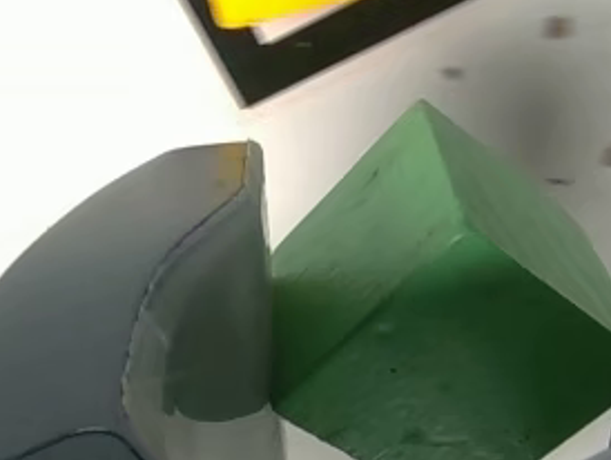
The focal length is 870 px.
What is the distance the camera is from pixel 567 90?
31.5 cm

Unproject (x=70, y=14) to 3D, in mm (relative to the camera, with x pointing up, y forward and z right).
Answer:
(75, 301, -82)

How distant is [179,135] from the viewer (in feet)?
1.059

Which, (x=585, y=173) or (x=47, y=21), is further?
(x=585, y=173)

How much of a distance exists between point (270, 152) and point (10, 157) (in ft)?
0.326

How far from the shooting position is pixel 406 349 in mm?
114

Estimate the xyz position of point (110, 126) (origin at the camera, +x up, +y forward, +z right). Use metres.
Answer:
(0.038, 0.321, -0.073)

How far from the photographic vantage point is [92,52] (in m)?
0.307

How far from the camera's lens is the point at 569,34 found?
306 mm

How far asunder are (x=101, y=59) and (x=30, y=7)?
0.030 m

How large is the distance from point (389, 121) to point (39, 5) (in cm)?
13.1

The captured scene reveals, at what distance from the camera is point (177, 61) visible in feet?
1.014

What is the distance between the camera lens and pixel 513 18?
303 mm

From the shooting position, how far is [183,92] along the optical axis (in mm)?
315

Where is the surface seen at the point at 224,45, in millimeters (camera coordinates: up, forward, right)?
(65, 307, -29)

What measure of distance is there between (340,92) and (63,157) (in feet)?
0.351

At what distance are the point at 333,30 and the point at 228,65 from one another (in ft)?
0.128

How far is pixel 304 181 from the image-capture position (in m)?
0.332
